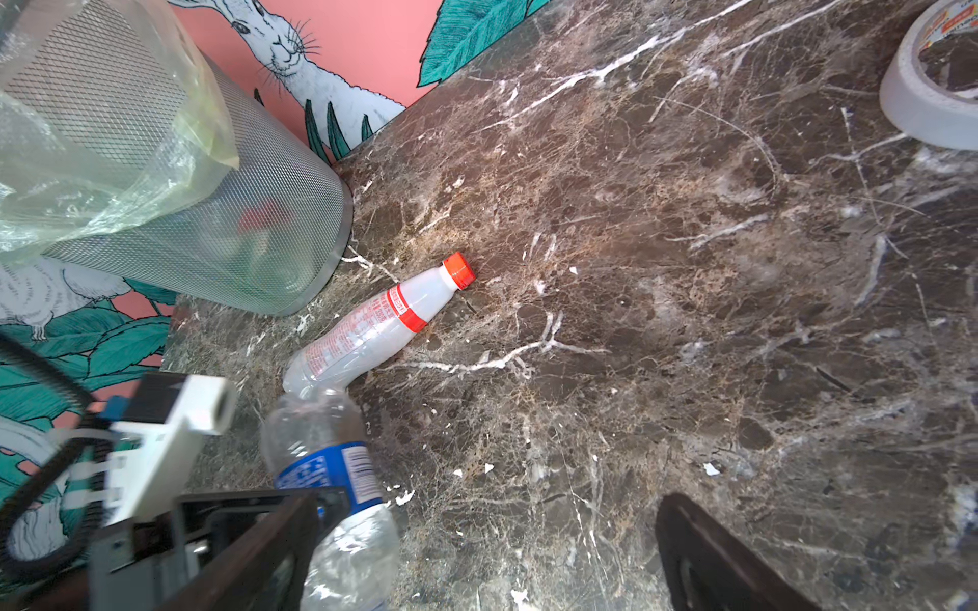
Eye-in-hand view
During a right-to-left gripper sweep in the camera's view, is the milky white plastic bottle at pixel (372, 334) reached before or after the gripper's present spot?
[A] before
[B] after
B

In a sideways sweep starting at the far right edge of the camera view, does the gripper line up with the milky white plastic bottle at pixel (372, 334) after or before its current spot?
[A] after
[B] before
A

